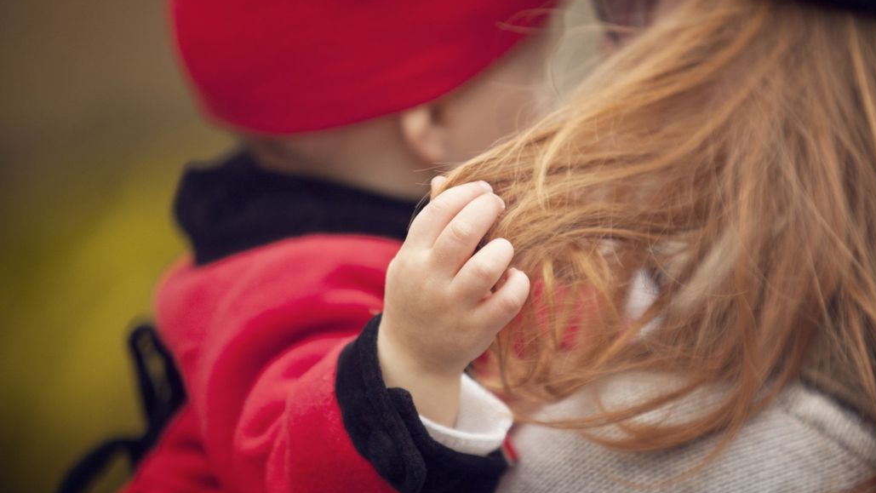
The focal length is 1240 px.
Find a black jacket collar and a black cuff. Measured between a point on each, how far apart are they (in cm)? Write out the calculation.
Black jacket collar: pixel (275, 209), depth ≈ 63.8 cm
Black cuff: pixel (409, 438), depth ≈ 46.2 cm
Offset in the image plane ≈ 12.6 cm
Depth offset = 63.8 - 46.2 = 17.6 cm
Total distance = √(offset in the image plane² + depth offset²) = √(12.6² + 17.6²) = 21.6 cm
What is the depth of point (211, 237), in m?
0.644
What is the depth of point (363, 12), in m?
0.633
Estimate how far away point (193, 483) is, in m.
0.635
